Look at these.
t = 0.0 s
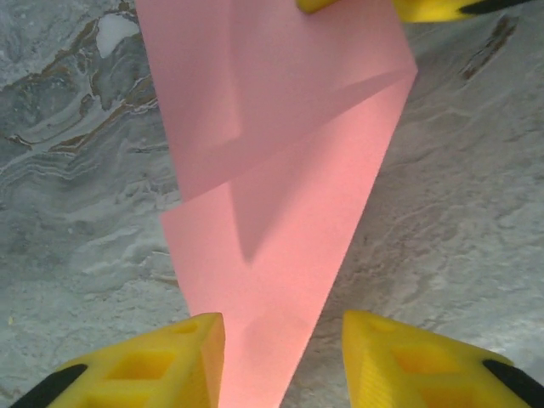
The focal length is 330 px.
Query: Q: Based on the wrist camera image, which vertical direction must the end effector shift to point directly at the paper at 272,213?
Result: up
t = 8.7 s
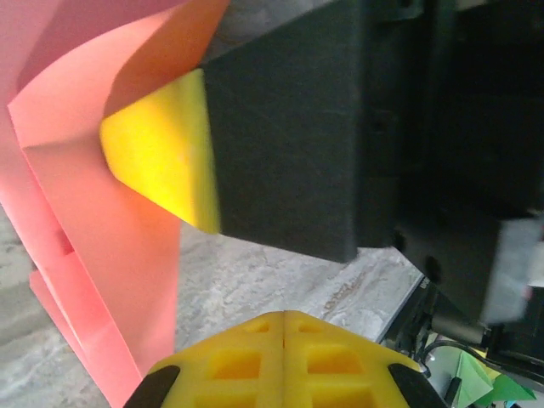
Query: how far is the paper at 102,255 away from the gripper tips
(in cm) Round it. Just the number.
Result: 6
